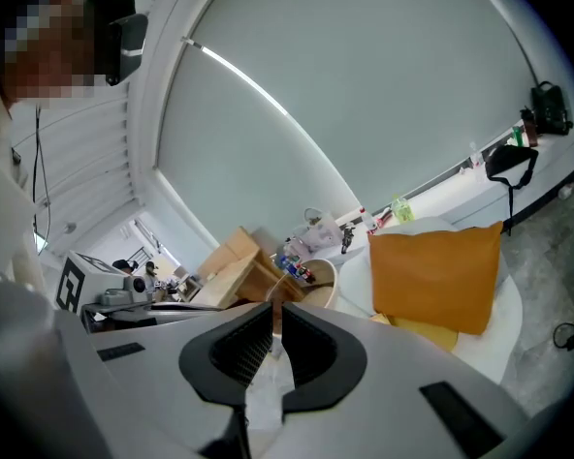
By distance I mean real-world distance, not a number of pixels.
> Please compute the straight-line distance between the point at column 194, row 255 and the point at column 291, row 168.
83.4 inches
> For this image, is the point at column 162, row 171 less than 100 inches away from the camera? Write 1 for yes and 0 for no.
1
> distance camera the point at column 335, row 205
43.8 inches
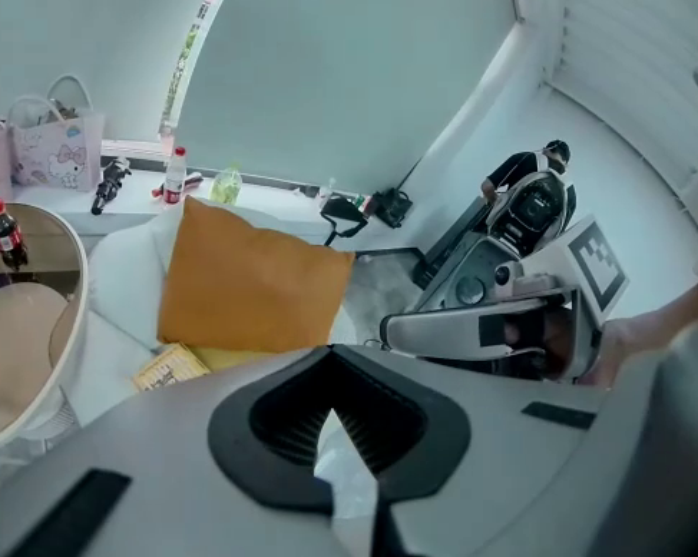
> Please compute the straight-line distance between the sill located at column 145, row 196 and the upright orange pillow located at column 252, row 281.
20.7 inches
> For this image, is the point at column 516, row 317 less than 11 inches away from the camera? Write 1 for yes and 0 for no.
1
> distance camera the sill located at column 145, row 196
20.3 inches
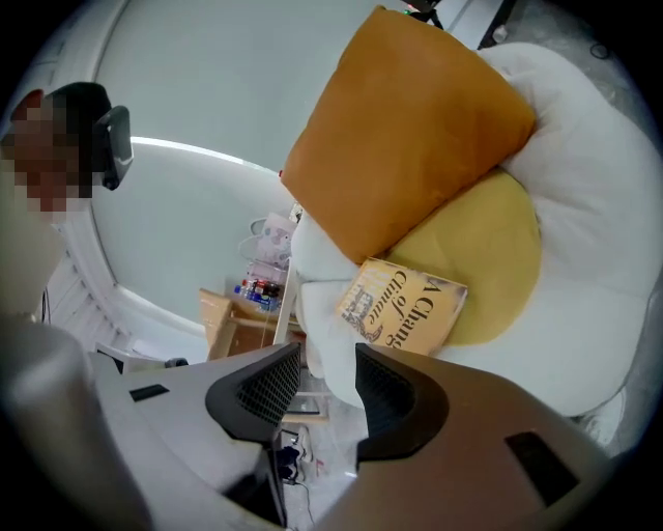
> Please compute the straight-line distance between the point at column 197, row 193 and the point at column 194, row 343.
68.2 inches
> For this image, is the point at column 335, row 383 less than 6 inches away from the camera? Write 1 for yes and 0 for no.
0
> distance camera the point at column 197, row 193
30.4 inches
